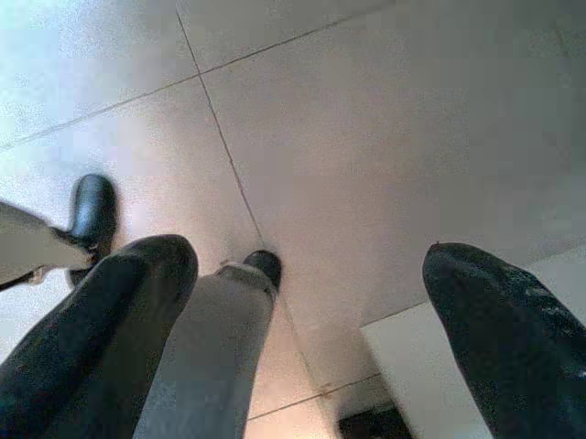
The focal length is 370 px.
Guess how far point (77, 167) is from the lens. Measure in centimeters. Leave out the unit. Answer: 60.4
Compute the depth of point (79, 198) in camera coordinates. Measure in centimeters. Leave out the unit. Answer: 58.5
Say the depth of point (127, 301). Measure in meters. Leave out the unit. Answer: 0.065
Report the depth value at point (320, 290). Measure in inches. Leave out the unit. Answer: 24.7
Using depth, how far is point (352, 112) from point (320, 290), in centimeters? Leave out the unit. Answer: 29.6
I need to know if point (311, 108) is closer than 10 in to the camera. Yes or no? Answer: No
